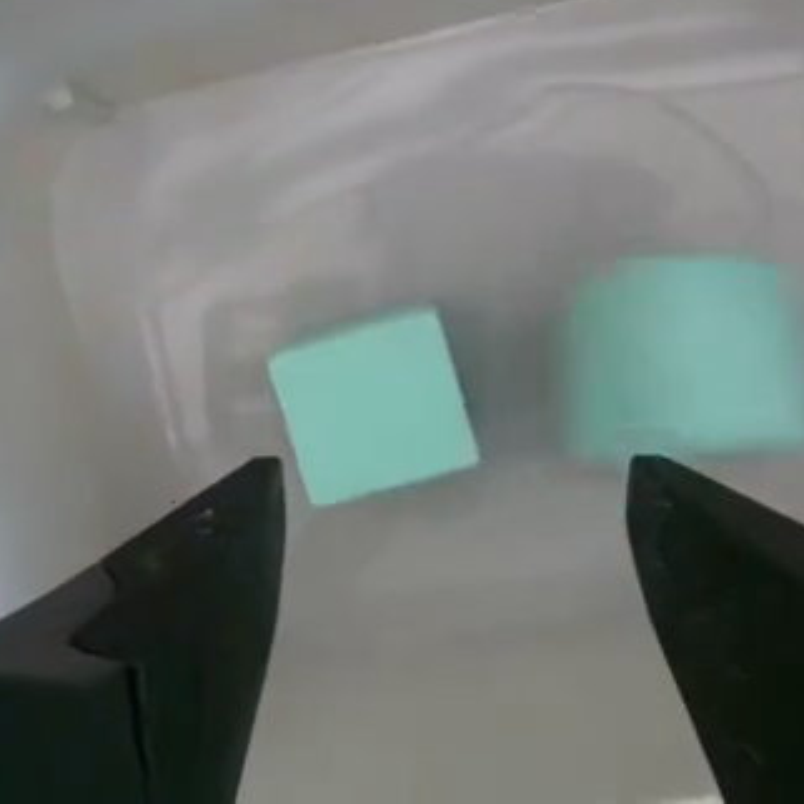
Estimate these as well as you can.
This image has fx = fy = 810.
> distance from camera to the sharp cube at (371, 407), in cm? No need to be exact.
about 14cm
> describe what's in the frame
Two dark gripper fingers point toward two teal blocks, the right one blurry, with what looks like clear plastic around them on a grey surface.
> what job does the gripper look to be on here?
It looks like it's picking up or placing teal blocks, though the photo doesn't show which.
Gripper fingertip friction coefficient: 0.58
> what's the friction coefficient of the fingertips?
The fingertip friction coefficient is 0.58.
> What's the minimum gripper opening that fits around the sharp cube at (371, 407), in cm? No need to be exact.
about 3cm
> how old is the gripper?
Can't tell from a photo.
